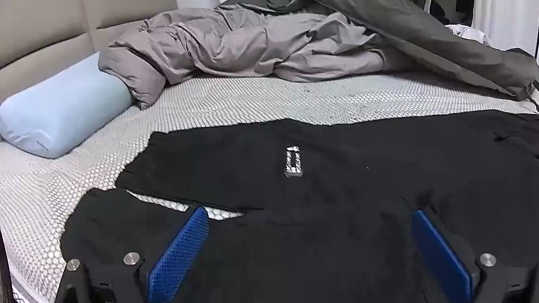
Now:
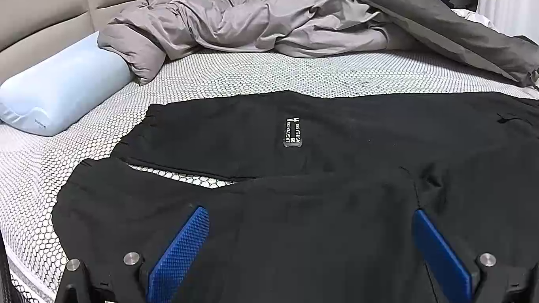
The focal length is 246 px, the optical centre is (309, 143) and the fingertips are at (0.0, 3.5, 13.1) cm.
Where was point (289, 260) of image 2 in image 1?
[291, 288]
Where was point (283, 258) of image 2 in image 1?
[285, 287]
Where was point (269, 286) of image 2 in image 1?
out of view
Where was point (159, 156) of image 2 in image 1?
[164, 185]
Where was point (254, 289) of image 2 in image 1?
out of view
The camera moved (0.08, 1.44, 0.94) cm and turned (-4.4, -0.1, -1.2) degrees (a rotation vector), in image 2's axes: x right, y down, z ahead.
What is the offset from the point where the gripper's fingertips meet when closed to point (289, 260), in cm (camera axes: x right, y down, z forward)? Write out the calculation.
Match in image 1: (291, 288)
Lens distortion: too large to triangulate
Depth by eye ≈ 17.5 cm
Right of the camera ≈ -1.6 cm
Down from the camera ≈ 9.0 cm
From the fingertips = (right, down, depth) − fingertips = (-1.6, 9.0, 17.5) − (0.0, 3.5, 13.1) = (-1.6, 5.5, 4.4) cm
If I closed now, would that point be between the fingertips? no
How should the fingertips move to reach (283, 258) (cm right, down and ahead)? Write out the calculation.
Match in image 1: (285, 287)
Lens distortion: too large to triangulate
Depth by eye ≈ 17.5 cm
Right of the camera ≈ -2.1 cm
Down from the camera ≈ 9.0 cm
From the fingertips = (right, down, depth) − fingertips = (-2.1, 9.0, 17.5) − (0.0, 3.5, 13.1) = (-2.1, 5.5, 4.4) cm
If I closed now, would that point be between the fingertips? no
